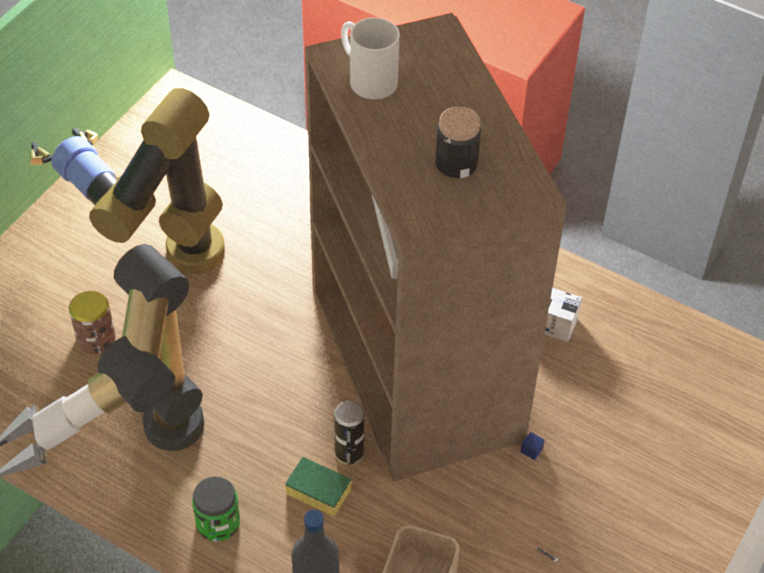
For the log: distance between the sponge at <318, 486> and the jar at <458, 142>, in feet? 2.4 ft.
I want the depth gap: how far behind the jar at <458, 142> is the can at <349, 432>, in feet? 1.3 ft.
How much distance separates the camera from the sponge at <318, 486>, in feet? 8.5 ft.
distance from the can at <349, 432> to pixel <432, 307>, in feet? 1.3 ft.
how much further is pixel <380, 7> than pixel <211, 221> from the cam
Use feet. 3.5 ft.
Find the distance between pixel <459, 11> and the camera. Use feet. 12.8 ft.
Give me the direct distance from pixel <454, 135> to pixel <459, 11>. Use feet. 6.0 ft.
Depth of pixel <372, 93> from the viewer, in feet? 7.6 ft.
